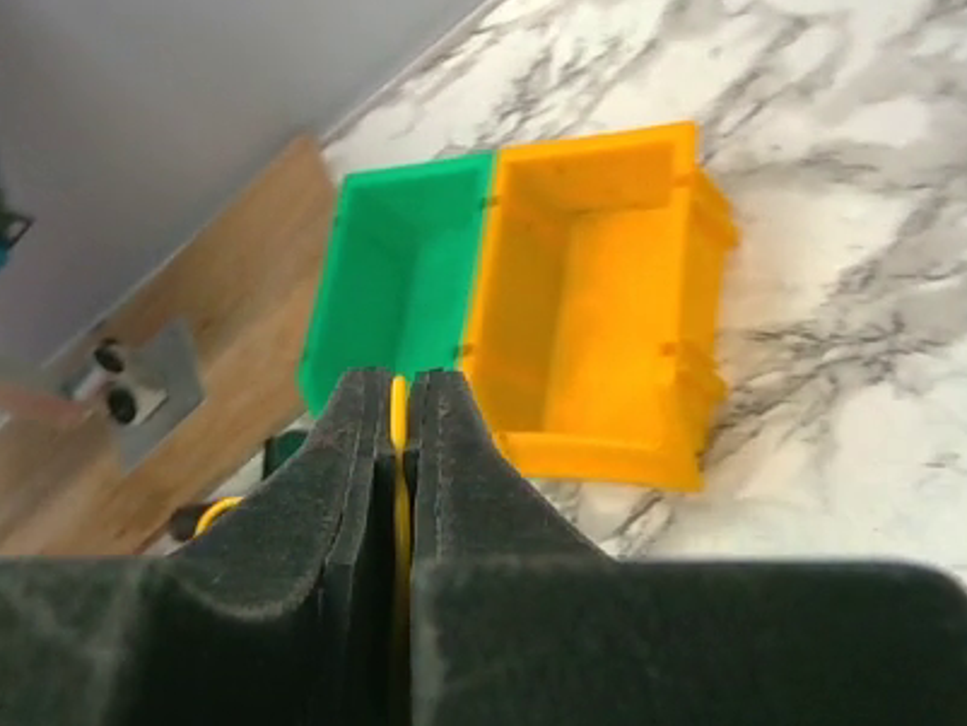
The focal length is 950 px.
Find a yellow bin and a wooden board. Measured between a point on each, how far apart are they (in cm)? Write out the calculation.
Yellow bin: pixel (584, 355), depth ≈ 55.4 cm
Wooden board: pixel (242, 283), depth ≈ 75.1 cm
Difference in the image plane ≈ 24.6 cm
Depth difference = 75.1 - 55.4 = 19.7 cm
Total distance = sqrt(difference in the image plane^2 + depth difference^2) = sqrt(24.6^2 + 19.7^2) = 31.5 cm
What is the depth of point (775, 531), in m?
0.458
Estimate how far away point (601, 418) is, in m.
0.533
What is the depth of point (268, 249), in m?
0.749
